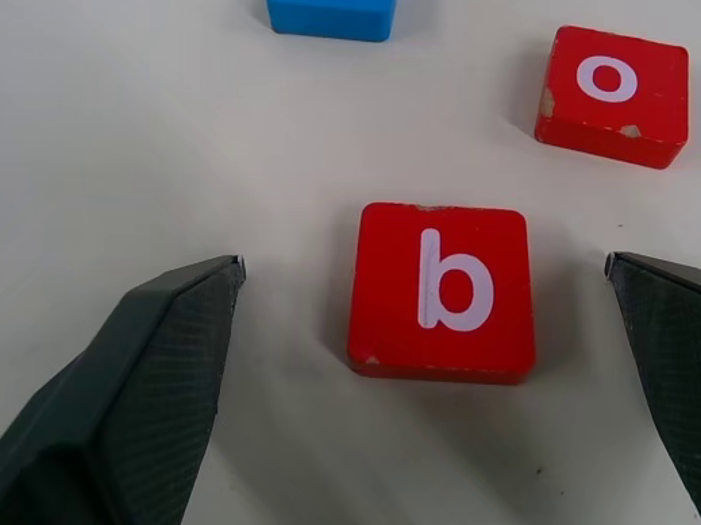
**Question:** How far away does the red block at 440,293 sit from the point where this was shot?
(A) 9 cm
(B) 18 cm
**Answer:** (A)

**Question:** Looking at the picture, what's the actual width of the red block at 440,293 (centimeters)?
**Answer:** 3 cm.

